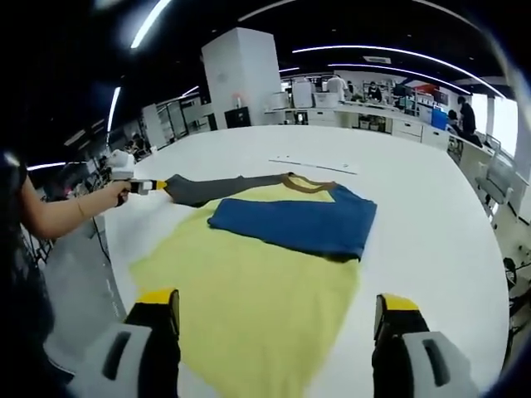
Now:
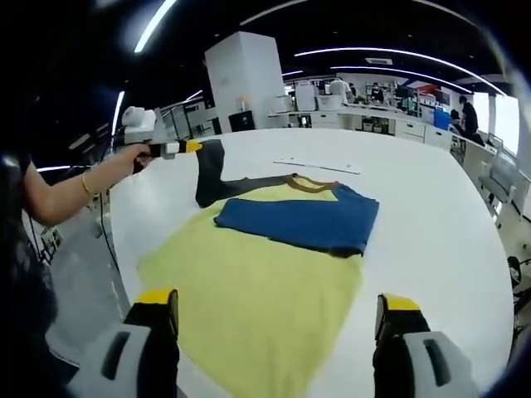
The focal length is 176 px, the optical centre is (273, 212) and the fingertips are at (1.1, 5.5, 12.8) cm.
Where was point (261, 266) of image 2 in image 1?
[256, 270]
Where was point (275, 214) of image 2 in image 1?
[270, 216]
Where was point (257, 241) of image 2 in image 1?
[252, 244]
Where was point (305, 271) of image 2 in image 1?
[301, 274]
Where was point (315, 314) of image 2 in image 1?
[311, 316]
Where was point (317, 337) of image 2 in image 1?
[313, 339]
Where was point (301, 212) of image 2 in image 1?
[297, 213]
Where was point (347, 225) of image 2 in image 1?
[343, 227]
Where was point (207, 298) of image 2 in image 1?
[201, 302]
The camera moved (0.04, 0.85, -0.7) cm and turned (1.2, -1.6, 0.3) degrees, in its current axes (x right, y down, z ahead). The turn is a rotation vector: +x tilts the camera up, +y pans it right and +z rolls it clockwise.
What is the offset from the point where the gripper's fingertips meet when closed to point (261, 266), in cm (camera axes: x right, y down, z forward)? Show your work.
In image 1: (256, 270)
Lens distortion: small
Without the rotation = (256, 270) rotated by (-1.2, 1.6, -0.3) degrees = (261, 274)
Disparity in y = 274 − 266 = 8 px, too small to triangulate
Depth ≈ 24.7 cm
Right of the camera ≈ -1.7 cm
Down from the camera ≈ 7.9 cm
Offset = (right, down, depth) − fingertips = (-1.7, 7.9, 24.7) − (1.1, 5.5, 12.8) = (-2.8, 2.4, 11.9) cm
Between the fingers? no
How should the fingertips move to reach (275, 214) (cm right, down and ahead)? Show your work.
In image 1: (270, 216)
Lens distortion: small
Without the rotation = (270, 216) rotated by (-1.2, 1.6, -0.3) degrees = (275, 220)
Disparity in y = 220 − 214 = 6 px, too small to triangulate
Depth ≈ 33.5 cm
Right of the camera = (x − centre x) × depth / focal length = (275 − 273) × 33.5 / 176 = 0.4 cm
Down from the camera = (y − centre y) × depth / focal length = (214 − 212) × 33.5 / 176 = 0.4 cm
Offset = (right, down, depth) − fingertips = (0.4, 0.4, 33.5) − (1.1, 5.5, 12.8) = (-0.7, -5.1, 20.7) cm
Between the fingers? no
